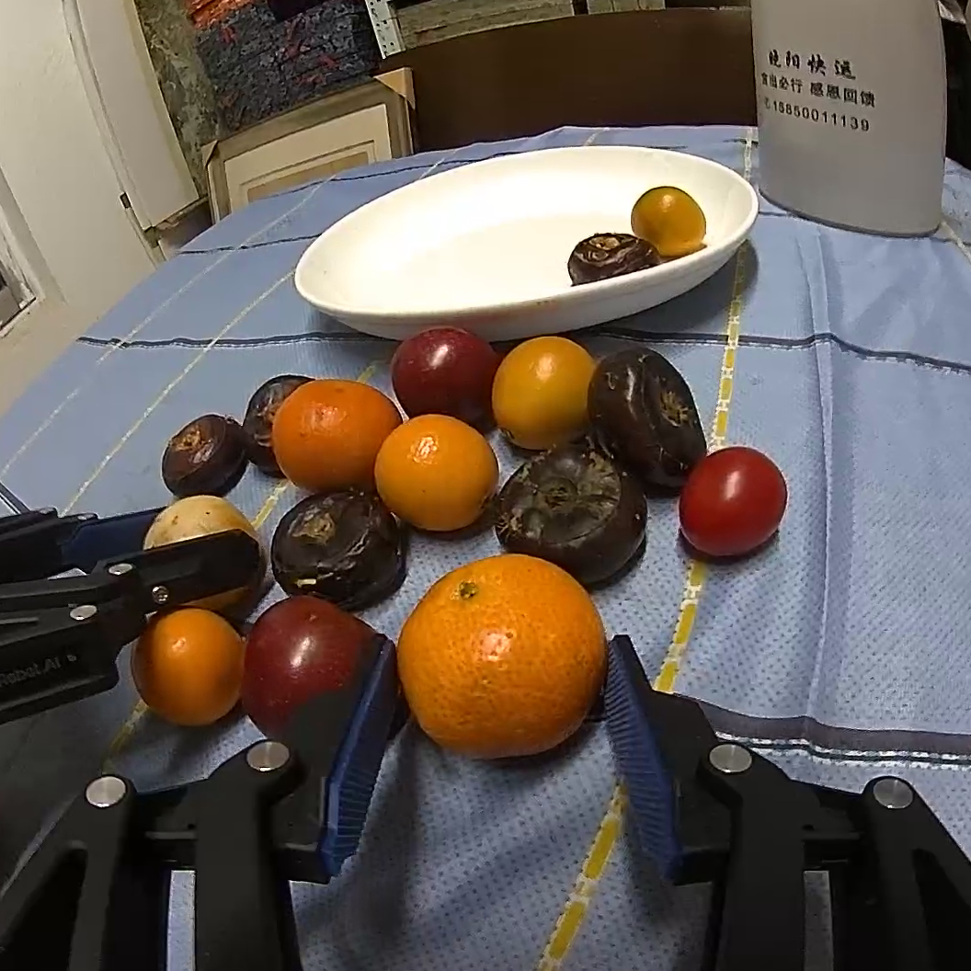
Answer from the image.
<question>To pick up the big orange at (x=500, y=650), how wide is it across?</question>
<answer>43 millimetres</answer>
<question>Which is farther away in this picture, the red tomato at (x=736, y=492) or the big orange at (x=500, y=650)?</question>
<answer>The red tomato</answer>
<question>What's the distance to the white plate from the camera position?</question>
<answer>326 millimetres</answer>
